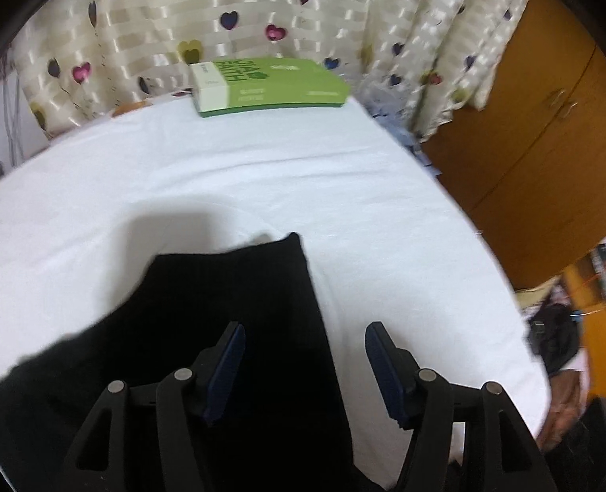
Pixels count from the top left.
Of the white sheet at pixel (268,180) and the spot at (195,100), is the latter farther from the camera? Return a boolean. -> True
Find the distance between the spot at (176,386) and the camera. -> It's 6.2 centimeters away.
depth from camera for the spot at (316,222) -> 22.7 centimeters.
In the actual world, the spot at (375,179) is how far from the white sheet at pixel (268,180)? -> They're about 13.2 centimeters apart.
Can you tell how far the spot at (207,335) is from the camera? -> About 14.6 centimeters.
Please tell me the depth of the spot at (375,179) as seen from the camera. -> It's roughly 28.4 centimeters from the lens.
